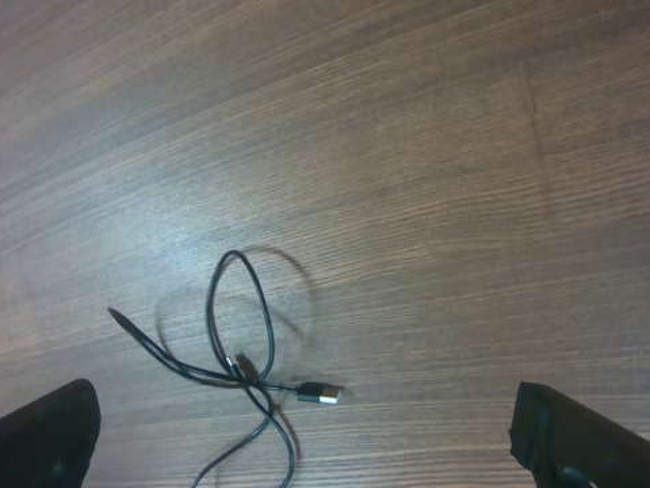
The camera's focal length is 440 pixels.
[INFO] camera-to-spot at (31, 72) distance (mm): 399
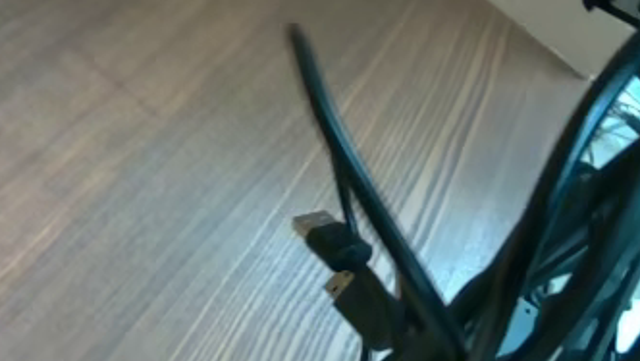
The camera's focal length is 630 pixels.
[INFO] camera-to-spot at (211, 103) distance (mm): 594
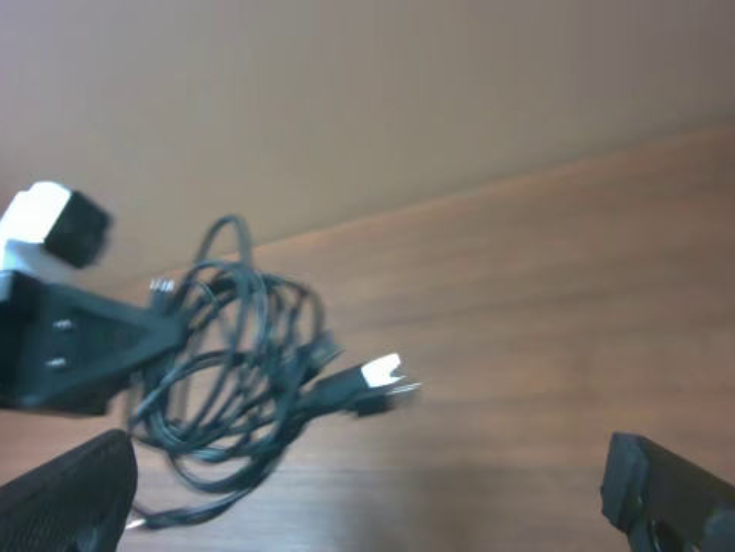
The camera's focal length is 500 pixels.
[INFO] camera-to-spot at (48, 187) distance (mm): 297
